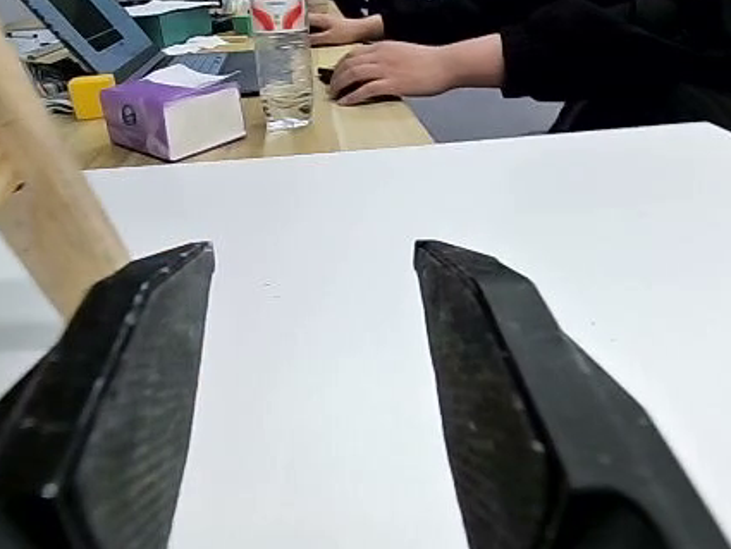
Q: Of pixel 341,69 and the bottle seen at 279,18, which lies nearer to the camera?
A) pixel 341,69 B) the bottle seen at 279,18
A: B
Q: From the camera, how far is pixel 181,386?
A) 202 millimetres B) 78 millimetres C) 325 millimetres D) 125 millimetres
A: B
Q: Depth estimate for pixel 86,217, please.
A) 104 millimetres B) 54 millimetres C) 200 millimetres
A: C
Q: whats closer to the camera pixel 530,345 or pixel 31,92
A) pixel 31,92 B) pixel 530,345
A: B
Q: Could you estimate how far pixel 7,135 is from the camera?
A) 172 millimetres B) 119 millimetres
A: A
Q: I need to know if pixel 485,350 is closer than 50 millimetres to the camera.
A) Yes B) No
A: B
